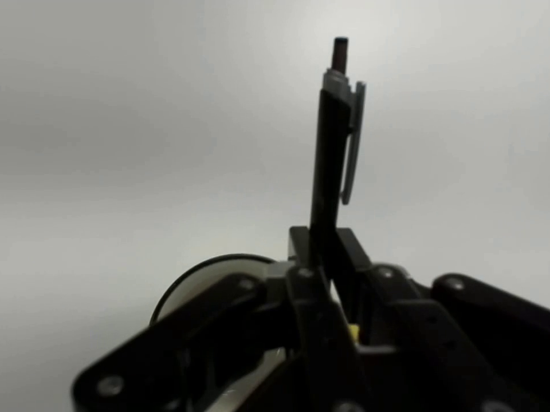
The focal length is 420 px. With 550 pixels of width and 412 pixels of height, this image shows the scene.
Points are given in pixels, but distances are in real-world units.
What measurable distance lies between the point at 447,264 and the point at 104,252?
268mm

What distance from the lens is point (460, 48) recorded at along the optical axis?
39.9 cm

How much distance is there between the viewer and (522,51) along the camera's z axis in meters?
0.414

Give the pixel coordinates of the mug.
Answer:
(191, 285)

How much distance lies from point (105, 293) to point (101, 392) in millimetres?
226

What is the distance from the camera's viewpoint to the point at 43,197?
0.955ft

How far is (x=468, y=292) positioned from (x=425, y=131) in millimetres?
278

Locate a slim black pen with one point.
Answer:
[329, 167]

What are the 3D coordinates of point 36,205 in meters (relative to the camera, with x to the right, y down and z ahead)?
(-0.170, 0.000, 0.289)

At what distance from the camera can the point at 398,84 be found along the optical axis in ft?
1.238

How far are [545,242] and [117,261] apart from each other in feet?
1.155

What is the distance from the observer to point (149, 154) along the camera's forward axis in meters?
0.315

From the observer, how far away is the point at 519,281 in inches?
14.24

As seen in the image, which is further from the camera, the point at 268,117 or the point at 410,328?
the point at 268,117

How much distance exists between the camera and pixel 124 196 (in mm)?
304

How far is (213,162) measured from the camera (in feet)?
1.068

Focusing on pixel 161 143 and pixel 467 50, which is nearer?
pixel 161 143

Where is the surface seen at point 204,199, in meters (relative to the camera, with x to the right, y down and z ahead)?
(-0.054, -0.005, 0.318)

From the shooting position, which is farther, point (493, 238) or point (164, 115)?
point (493, 238)
